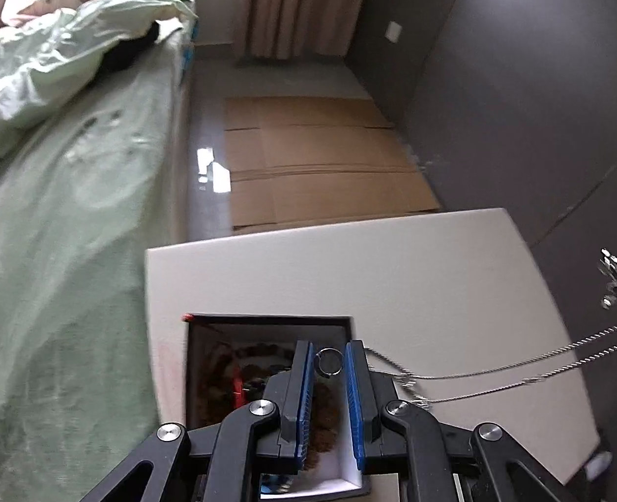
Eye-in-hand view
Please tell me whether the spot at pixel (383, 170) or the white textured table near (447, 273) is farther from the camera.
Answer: spot at pixel (383, 170)
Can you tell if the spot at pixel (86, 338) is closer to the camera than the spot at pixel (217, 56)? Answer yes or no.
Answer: Yes
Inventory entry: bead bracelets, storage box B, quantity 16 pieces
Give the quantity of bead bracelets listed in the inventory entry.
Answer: 16 pieces
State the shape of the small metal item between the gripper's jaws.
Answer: Round ring
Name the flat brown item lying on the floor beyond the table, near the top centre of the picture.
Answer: Flattened cardboard
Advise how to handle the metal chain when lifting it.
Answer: Lift gently to avoid tangling
